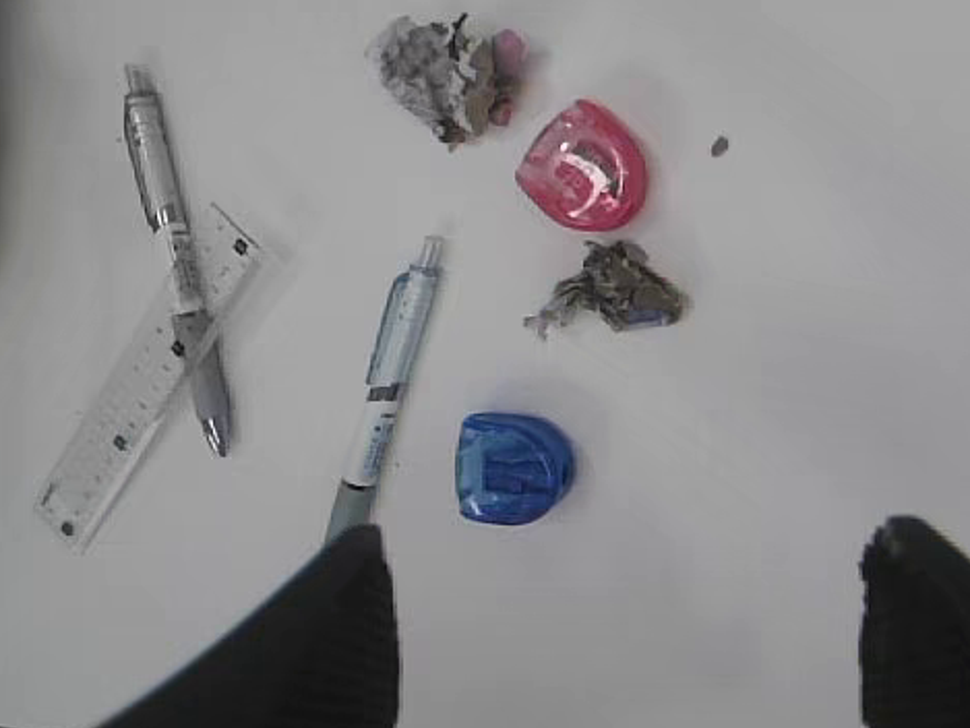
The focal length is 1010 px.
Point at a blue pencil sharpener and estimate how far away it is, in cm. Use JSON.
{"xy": [516, 460], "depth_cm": 34.7}
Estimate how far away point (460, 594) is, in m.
0.38
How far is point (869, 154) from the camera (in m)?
0.32
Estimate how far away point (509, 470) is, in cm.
34.9
